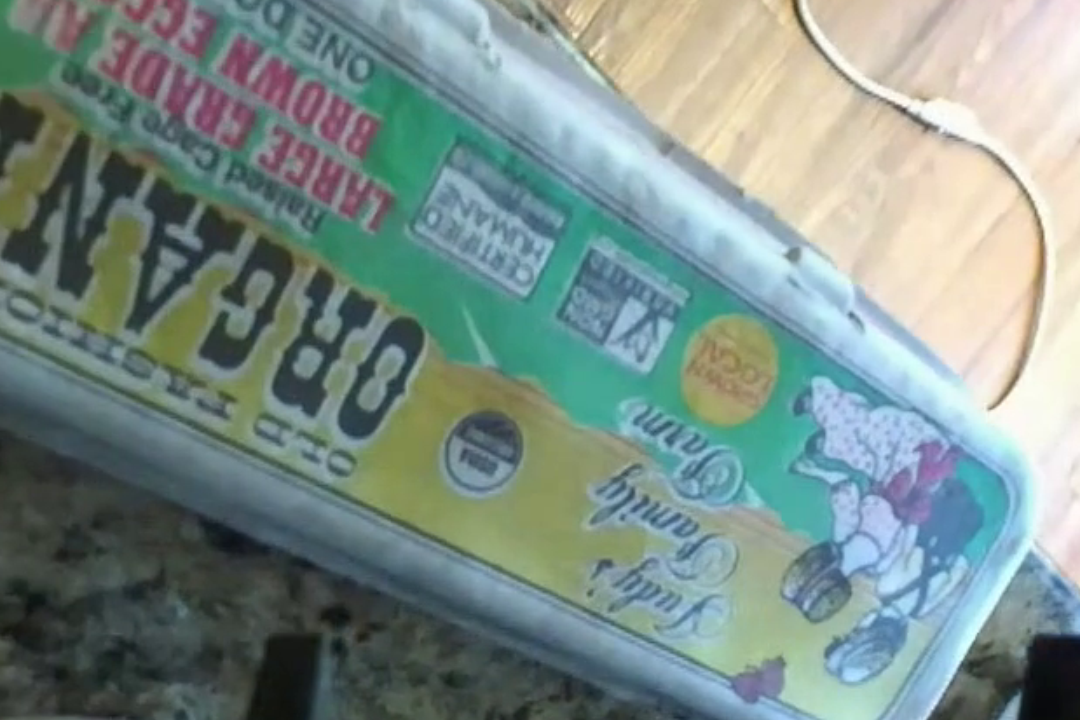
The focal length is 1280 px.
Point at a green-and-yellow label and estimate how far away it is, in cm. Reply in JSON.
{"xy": [135, 163], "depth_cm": 19.3}
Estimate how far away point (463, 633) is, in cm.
32.3
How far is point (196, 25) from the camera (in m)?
0.191
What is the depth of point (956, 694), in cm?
40.0
